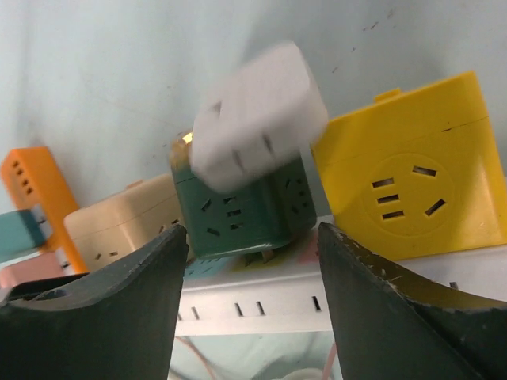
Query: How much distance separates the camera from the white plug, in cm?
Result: 12.9 cm
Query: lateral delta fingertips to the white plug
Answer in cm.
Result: 0.3 cm to the right
